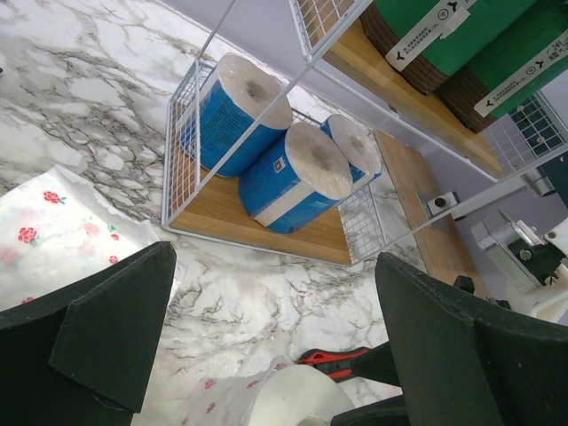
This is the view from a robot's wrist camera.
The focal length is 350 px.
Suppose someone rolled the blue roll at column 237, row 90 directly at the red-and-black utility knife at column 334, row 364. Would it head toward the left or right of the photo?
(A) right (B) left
(A)
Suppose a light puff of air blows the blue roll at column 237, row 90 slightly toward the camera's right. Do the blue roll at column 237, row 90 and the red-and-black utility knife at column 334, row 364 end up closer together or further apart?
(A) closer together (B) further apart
(A)
